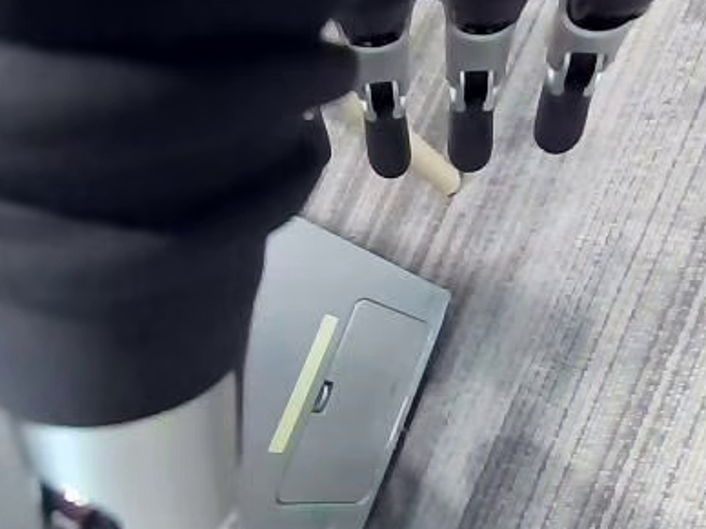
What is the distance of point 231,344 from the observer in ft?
0.235

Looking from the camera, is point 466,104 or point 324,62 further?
point 466,104

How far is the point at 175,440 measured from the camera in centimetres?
7.2

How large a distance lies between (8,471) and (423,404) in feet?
0.985

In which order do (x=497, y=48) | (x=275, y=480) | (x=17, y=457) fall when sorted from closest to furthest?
(x=497, y=48), (x=17, y=457), (x=275, y=480)

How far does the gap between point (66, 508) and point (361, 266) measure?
0.303 m

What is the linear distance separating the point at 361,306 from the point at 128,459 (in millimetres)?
307

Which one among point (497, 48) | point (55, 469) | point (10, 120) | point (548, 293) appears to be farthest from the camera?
point (548, 293)

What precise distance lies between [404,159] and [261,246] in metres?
0.125

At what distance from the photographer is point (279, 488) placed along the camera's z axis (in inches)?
14.09

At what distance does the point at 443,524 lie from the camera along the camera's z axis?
0.428 meters

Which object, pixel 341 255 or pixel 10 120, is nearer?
pixel 10 120

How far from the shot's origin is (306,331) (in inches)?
13.59

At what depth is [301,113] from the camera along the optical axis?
0.063 metres

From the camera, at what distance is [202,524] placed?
8.1 cm

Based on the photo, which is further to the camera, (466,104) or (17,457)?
(17,457)

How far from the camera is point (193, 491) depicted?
0.254 ft

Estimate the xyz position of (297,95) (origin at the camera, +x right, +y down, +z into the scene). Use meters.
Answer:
(-0.006, -0.018, 0.059)

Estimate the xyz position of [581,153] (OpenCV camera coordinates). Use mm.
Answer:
(188, -91, 465)

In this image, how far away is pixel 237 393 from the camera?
80mm

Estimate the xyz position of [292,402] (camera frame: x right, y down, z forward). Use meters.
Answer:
(-0.036, 0.083, 0.349)

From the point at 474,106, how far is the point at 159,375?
130 millimetres

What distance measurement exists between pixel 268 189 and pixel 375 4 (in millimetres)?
69
